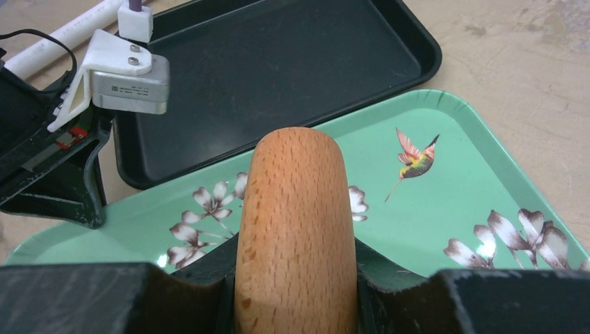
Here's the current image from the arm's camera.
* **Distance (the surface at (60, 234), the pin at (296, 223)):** 30 centimeters
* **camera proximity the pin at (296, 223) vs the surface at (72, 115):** The pin at (296, 223)
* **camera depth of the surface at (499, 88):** 30 centimeters
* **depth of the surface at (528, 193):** 25 centimeters
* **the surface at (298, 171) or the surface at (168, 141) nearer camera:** The surface at (298, 171)
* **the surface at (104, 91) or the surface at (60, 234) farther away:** The surface at (60, 234)
